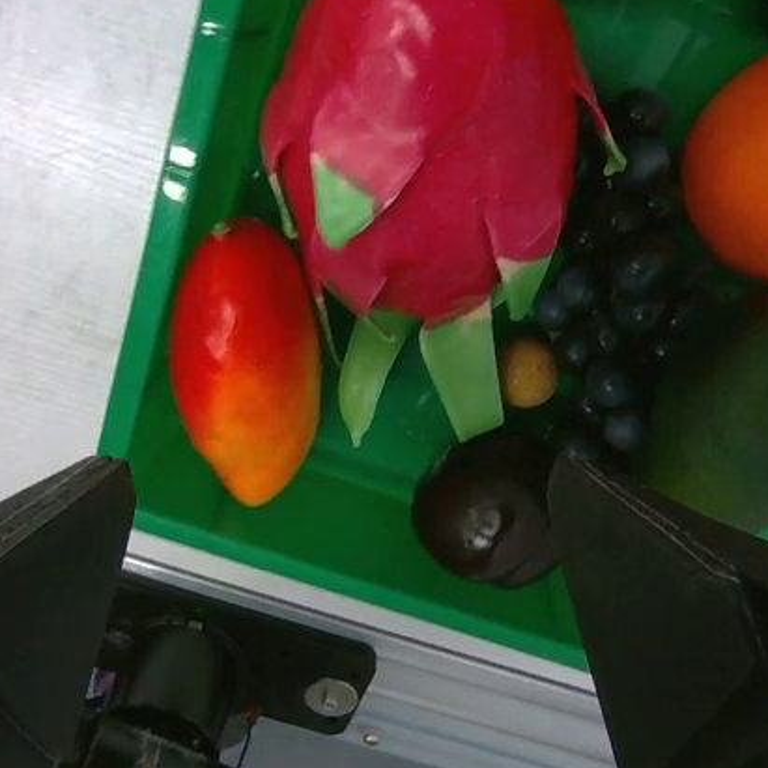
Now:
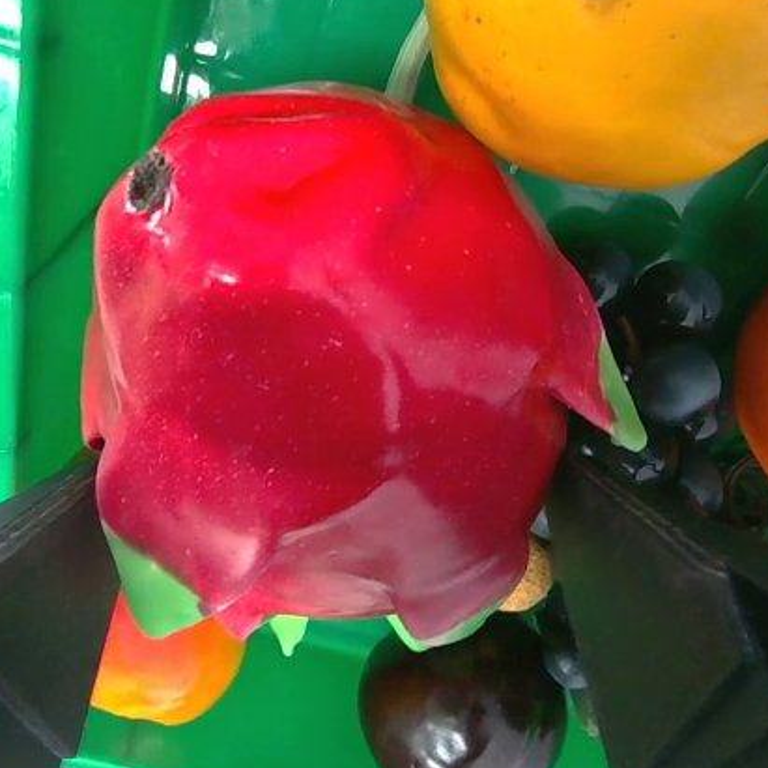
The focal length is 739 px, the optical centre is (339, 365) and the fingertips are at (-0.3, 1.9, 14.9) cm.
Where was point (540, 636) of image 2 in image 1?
[553, 443]
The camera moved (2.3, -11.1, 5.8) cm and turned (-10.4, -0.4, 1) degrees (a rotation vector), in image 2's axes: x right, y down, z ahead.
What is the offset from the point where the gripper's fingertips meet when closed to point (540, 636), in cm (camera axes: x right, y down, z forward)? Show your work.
Match in image 1: (553, 443)
Lens distortion: small
With the camera's turn undone = (553, 443) rotated by (10.4, 0.4, -1) degrees = (558, 305)
Parallax in y = 305 − 636 = -331 px
Pixels from centre = 305 − 365 = -60 px
Depth = (focal length × move down − pixels from centre × move ahead) ÷ parallax = (739 × (-11.1) − (-60) × 5.8) ÷ (-331) = (-8202.9 − (-348)) ÷ (-331) = -7854.9 ÷ (-331) = 23.7 cm
Right of the camera = (x − centre x) × depth ÷ focal length = (540 − 339) × 23.7 ÷ 739 = 6.4 cm
Down from the camera = (y − centre y) × depth ÷ focal length = (636 − 365) × 23.7 ÷ 739 = 8.7 cm
Offset = (right, down, depth) − fingertips = (6.4, 8.7, 23.7) − (-0.3, 1.9, 14.9) = (6.7, 6.8, 8.8) cm
Between the fingers? no
